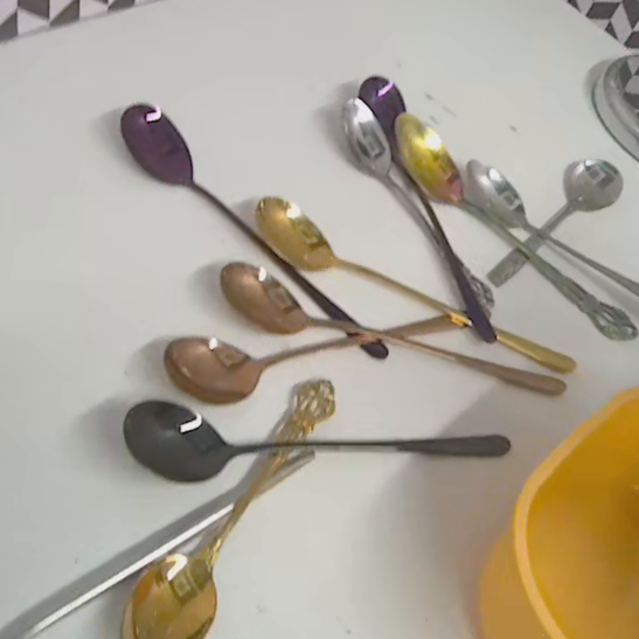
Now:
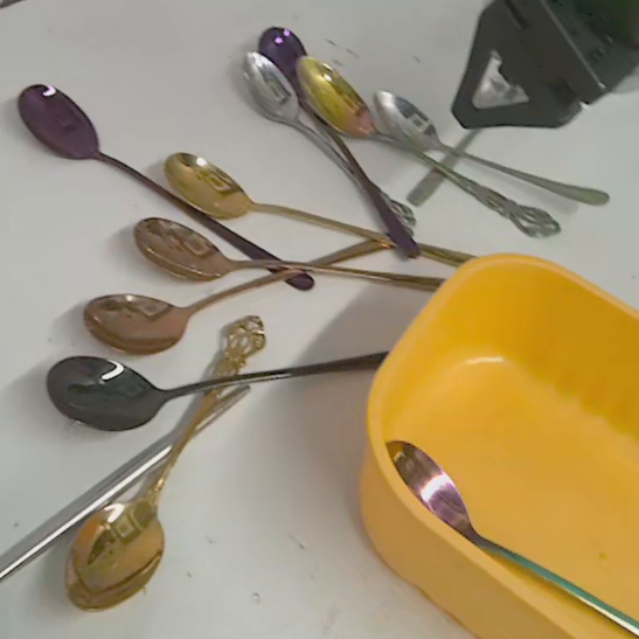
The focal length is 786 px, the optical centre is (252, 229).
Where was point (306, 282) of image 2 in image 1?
[380, 350]
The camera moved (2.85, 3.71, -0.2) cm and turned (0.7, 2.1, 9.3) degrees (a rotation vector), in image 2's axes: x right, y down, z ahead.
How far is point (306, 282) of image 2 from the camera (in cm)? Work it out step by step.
Match in image 1: (380, 350)
Lens distortion: small, but non-square pixels can throw off triangulation
Estimated depth ≈ 44.7 cm
